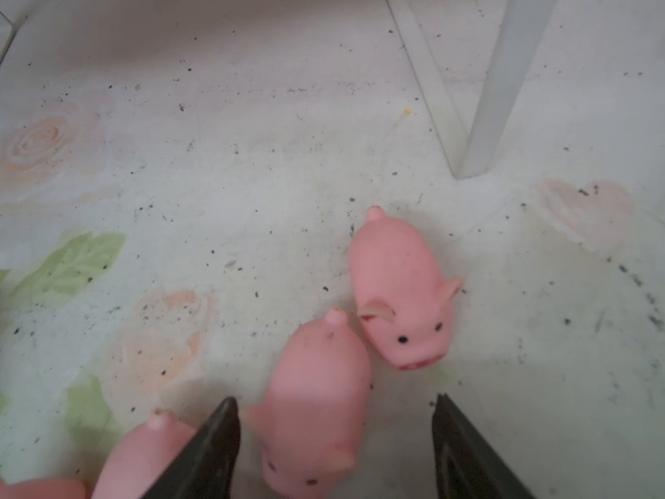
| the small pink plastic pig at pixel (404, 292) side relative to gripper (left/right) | Right. |
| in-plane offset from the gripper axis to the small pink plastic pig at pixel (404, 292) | 22 mm right, 30 mm up. |
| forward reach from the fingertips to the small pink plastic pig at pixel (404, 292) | 16 mm. |
